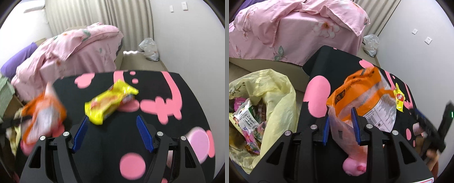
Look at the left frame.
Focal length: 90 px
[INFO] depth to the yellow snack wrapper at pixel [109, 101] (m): 0.182
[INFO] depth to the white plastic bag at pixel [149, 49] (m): 1.313
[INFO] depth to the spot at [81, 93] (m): 0.242
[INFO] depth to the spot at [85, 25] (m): 1.563
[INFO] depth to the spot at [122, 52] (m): 1.631
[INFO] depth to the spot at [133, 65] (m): 1.380
